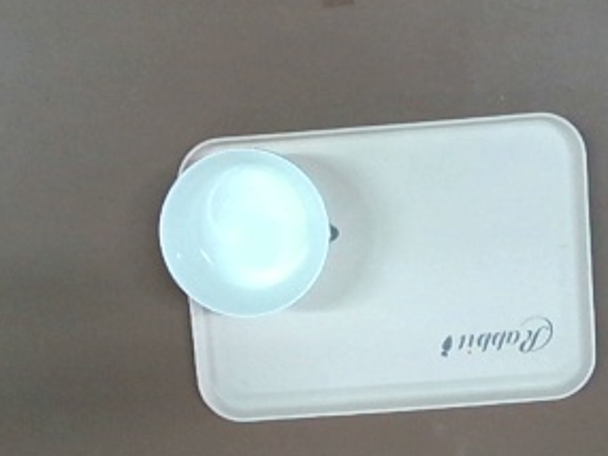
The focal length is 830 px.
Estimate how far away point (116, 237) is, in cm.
63.5
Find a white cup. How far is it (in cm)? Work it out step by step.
Position in the image: (244, 214)
Endpoints: (161, 233), (329, 233)
Size in the image = 329 − 161 = 168 px
Real size ≈ 11.9 cm
Distance from the camera = focal length × real size / size in the image = 830 × 11.9 / 168 = 58.8 cm
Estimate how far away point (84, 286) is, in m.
0.639
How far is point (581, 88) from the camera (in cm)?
61.5
